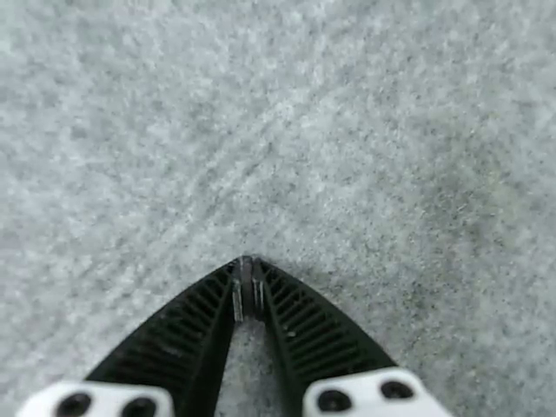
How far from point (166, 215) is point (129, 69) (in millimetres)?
42

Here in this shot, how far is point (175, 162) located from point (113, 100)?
24 mm

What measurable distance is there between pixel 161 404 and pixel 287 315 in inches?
1.48

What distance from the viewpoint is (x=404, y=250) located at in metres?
0.12

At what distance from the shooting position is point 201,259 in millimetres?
119

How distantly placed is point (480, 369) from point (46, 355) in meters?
0.14

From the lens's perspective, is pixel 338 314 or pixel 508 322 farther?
pixel 508 322

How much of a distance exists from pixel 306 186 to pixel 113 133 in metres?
0.06

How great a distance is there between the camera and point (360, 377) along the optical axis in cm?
7.7

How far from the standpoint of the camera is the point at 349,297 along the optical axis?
0.12 m

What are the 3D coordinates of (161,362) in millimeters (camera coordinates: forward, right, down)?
(85, -23, 34)

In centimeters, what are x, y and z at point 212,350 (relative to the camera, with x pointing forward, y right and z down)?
(9.4, -1.3, 3.5)

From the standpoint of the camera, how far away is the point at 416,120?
120 millimetres

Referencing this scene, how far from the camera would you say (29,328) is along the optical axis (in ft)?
0.38

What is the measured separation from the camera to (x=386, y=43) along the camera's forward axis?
11.7 centimetres

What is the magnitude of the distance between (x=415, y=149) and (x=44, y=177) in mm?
109

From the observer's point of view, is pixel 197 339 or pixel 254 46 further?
pixel 254 46

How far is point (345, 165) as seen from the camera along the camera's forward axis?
0.12 meters

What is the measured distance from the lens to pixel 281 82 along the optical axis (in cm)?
11.6

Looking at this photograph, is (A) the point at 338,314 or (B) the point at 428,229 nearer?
(A) the point at 338,314

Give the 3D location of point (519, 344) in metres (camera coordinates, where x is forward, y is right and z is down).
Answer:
(0.129, 0.082, 0.046)
